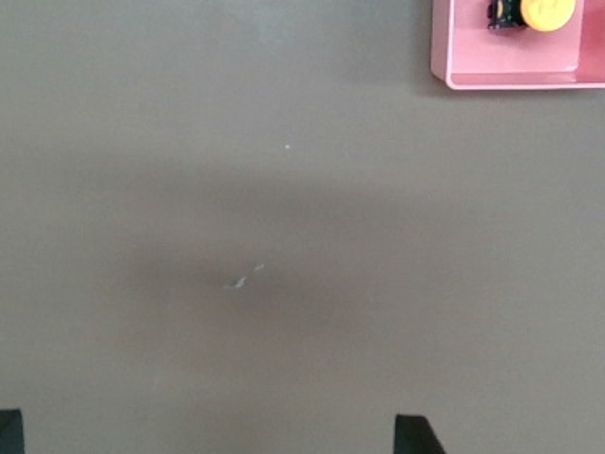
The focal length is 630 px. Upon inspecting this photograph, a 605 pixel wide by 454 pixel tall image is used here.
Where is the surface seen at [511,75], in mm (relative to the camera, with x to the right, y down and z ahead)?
(176, -129, 542)

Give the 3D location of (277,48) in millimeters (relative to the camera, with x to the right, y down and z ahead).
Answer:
(-22, -152, 530)

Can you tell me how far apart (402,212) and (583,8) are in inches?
9.00

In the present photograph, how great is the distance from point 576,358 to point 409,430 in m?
0.550

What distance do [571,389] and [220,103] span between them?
17.23 inches

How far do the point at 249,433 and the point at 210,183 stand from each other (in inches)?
9.99

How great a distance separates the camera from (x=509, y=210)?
58.6 centimetres

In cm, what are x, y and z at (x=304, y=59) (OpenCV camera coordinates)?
(0.2, -14.3, 53.5)

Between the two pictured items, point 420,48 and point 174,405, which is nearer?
point 420,48

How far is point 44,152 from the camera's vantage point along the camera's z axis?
0.537 meters

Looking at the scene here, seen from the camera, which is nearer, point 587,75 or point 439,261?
point 587,75

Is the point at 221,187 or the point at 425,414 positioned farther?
the point at 425,414

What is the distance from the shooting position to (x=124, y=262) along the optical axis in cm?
56.9

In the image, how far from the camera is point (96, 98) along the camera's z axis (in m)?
0.528

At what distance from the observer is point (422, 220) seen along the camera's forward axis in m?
0.581

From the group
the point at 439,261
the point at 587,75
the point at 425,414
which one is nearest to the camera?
the point at 587,75

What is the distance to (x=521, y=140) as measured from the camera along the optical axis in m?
0.569

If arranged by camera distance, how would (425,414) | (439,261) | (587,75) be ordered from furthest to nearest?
(425,414) → (439,261) → (587,75)

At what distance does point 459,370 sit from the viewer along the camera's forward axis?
0.624 m

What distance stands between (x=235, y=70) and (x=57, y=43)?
15.2 centimetres

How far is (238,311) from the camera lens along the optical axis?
590 mm

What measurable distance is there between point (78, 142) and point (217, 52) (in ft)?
0.473

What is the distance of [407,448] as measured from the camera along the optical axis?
13.7 centimetres
